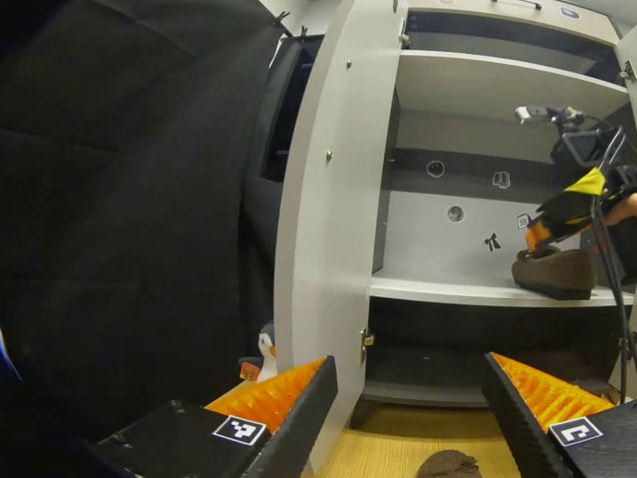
Input: From the camera, how far is the shoe cabinet near (477, 83) in centimeters? Round it.
Output: ~41cm.
Input: Which has the lower depth value, the spot at (204, 90) or the spot at (429, 161)?
Output: The spot at (429, 161).
Input: Give me the range from the camera to the spot at (178, 179). Give it in centimeters. Round it.
Output: ~71cm.
Input: Which of these two is further from the camera: the spot at (437, 41), the spot at (476, 61)?
Output: The spot at (437, 41).
Input: How much distance lies between the shoe cabinet near (477, 83) and the spot at (204, 90), point to point in centimeters? Round it.
Output: ~71cm.
Input: Depth to the spot at (472, 327), please. Give it in centimeters. Round it.
Output: ~54cm.
Input: The spot at (453, 259): more than 34cm from the lens or not? (yes/no)
Output: Yes.
Input: In three-dimensional space, how far apart are the spot at (178, 179) and the spot at (429, 161) in centimeters? Round it.
Output: ~63cm.
